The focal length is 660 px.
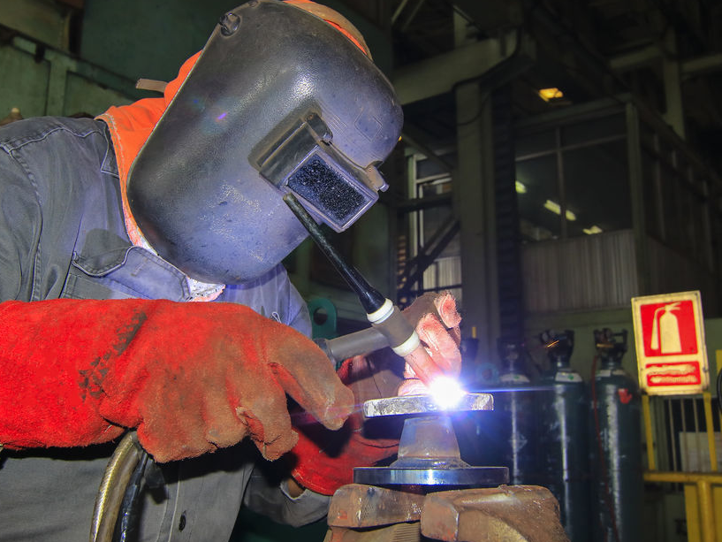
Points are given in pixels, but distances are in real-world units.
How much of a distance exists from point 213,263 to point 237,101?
30cm

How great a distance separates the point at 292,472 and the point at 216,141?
70cm

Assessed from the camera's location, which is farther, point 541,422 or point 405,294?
point 405,294

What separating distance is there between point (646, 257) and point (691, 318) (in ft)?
11.7

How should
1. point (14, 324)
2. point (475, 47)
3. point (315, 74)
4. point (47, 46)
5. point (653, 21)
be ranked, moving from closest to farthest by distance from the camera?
point (14, 324) → point (315, 74) → point (47, 46) → point (475, 47) → point (653, 21)

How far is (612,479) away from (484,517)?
13.0ft

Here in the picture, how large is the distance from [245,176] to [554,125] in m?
10.0

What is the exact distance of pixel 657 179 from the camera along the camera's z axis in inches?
406

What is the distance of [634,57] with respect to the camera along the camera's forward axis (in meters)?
11.5

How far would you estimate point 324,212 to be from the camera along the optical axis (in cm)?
117

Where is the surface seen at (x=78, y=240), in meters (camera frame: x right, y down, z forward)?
(-0.52, -0.06, 1.18)

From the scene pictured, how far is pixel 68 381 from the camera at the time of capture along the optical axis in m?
0.78

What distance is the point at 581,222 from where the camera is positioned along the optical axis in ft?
38.3

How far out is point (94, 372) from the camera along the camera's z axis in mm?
788

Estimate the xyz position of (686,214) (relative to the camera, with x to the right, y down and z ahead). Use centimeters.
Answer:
(560, -98, 1149)

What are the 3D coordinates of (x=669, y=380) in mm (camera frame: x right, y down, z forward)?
(2779, 985, 6035)

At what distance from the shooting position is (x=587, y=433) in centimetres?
461

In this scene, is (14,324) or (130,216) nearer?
(14,324)

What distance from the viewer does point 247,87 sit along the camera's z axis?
111 cm

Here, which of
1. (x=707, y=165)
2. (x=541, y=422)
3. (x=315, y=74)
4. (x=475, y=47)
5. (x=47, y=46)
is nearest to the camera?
(x=315, y=74)

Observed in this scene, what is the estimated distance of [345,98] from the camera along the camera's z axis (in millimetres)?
1135

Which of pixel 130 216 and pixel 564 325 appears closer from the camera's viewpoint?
pixel 130 216

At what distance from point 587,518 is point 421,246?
315 inches
